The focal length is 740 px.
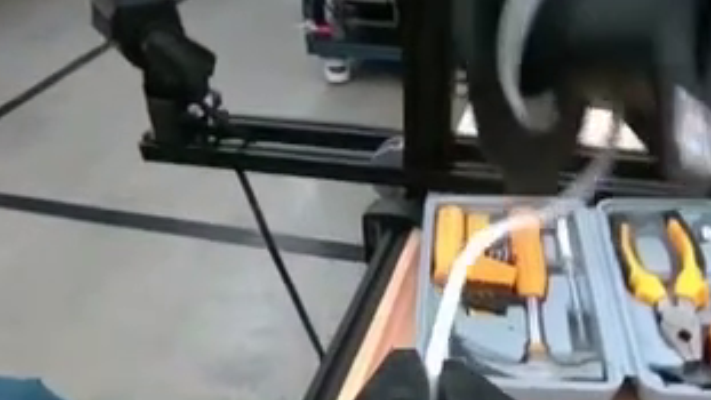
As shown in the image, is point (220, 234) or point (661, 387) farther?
point (220, 234)

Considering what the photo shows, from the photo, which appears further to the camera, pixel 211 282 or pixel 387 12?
pixel 387 12

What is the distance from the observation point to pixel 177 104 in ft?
2.21

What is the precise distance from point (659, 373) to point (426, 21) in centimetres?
29.5

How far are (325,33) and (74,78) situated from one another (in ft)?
3.27

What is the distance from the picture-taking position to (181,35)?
0.65 metres

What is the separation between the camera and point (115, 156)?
2281 mm

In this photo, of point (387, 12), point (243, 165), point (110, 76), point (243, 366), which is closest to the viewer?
point (243, 165)

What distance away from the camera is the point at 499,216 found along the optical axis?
1.862 feet

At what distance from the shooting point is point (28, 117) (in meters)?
2.56

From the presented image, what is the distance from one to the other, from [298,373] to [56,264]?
2.466 feet

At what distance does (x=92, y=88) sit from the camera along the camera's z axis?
272.9 centimetres

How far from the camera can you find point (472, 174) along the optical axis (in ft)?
2.02

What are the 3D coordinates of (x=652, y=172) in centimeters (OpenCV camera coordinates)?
(24.2, -2.2, 60.3)

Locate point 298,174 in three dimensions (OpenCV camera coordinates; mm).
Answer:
(-51, -21, 671)

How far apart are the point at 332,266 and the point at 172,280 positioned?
1.251ft

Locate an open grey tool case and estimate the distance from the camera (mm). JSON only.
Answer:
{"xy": [657, 302], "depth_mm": 465}

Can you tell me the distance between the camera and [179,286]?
1.72 meters

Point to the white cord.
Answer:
[442,339]
